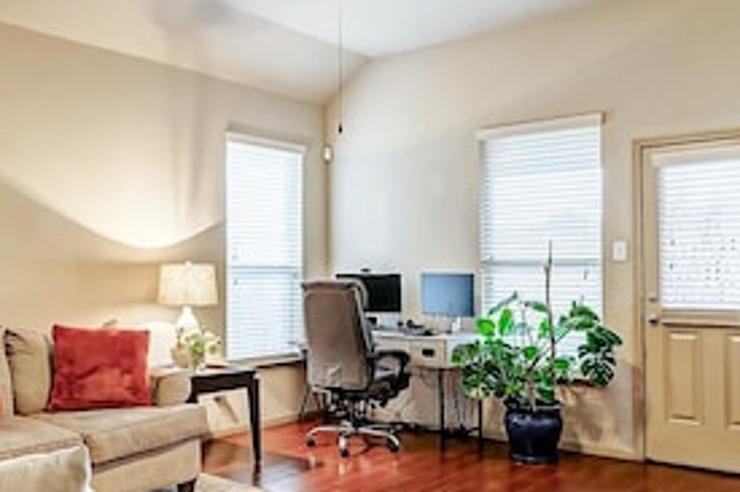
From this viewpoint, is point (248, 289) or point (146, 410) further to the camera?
point (248, 289)

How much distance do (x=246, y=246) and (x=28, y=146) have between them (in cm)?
192

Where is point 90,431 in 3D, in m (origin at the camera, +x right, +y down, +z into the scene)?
(-1.40, 0.93, 3.58)

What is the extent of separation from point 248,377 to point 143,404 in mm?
836

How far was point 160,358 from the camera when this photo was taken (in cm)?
505

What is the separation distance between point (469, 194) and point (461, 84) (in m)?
0.85

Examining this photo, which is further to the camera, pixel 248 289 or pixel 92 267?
pixel 248 289

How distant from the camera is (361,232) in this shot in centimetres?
639

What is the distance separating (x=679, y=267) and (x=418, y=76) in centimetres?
245

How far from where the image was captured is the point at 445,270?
234 inches

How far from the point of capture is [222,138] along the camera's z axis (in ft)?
18.5

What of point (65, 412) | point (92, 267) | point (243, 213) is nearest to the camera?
point (65, 412)

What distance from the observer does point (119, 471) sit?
3696 mm

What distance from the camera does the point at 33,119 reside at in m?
4.45

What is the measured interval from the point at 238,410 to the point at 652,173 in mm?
3316

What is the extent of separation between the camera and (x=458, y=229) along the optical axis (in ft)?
19.3

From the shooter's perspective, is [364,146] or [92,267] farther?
[364,146]

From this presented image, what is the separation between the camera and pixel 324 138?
6.59 meters

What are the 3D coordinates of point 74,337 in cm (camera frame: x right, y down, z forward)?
(-171, 53, 413)

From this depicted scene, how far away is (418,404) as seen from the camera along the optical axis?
5929 millimetres

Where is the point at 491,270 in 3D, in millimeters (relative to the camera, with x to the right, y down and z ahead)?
(877, 192, 5754)

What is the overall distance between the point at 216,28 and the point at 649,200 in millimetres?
3101

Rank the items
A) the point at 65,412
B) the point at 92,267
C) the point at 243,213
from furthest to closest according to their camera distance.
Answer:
the point at 243,213, the point at 92,267, the point at 65,412
